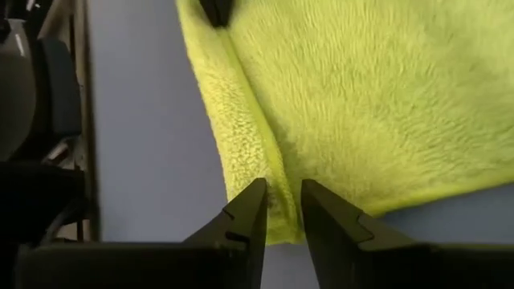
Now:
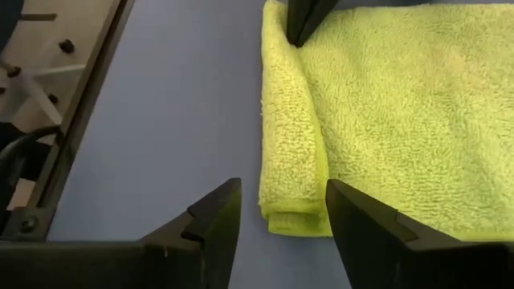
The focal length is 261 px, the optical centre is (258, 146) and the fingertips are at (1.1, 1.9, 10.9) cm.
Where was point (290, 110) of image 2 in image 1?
[227, 119]
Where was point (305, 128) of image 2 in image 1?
[247, 133]
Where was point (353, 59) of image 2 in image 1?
[285, 5]
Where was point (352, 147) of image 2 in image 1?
[307, 116]
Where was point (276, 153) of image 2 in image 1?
[229, 173]
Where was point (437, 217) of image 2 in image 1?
[439, 166]
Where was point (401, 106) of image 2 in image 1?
[357, 36]
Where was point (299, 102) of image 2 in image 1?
[234, 104]
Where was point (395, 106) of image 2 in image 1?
[349, 40]
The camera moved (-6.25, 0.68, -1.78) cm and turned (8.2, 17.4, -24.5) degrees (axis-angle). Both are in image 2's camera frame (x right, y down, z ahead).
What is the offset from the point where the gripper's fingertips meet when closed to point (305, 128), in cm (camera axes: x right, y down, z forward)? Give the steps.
Match in image 1: (247, 133)
Lens distortion: small
With the camera's turn undone = (247, 133) rotated by (-8.2, -17.4, 24.5) degrees = (165, 149)
Disparity in x = 165 − 305 = -140 px
Pixels from centre = 165 − 258 = -93 px
Depth = (focal length × move right − pixels from centre × move ahead) / disparity = (261 × (-6.25) − (-93) × (-1.78)) / (-140) = (-1631.25 − 165.54) / (-140) = -1796.79 / (-140) = 12.8 cm
Right of the camera = (x − centre x) × depth / focal length = (305 − 258) × 12.8 / 261 = 2.3 cm
Down from the camera = (y − centre y) × depth / focal length = (128 − 146) × 12.8 / 261 = -0.9 cm
From the fingertips = (right, down, depth) − fingertips = (2.3, -0.9, 12.8) − (1.1, 1.9, 10.9) = (1.2, -2.8, 1.9) cm
Between the fingers? no
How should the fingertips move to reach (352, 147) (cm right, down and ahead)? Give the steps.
Match in image 1: (307, 116)
Lens distortion: small
With the camera's turn undone = (307, 116) rotated by (-8.2, -17.4, 24.5) degrees = (229, 159)
Disparity in x = 229 − 352 = -123 px
Pixels from centre = 229 − 258 = -29 px
Depth = (focal length × move right − pixels from centre × move ahead) / disparity = (261 × (-6.25) − (-29) × (-1.78)) / (-123) = (-1631.25 − 51.62) / (-123) = -1682.87 / (-123) = 13.7 cm
Right of the camera = (x − centre x) × depth / focal length = (352 − 258) × 13.7 / 261 = 4.9 cm
Down from the camera = (y − centre y) × depth / focal length = (147 − 146) × 13.7 / 261 = 0.1 cm
From the fingertips = (right, down, depth) − fingertips = (4.9, 0.1, 13.7) − (1.1, 1.9, 10.9) = (3.8, -1.8, 2.8) cm
Between the fingers? no
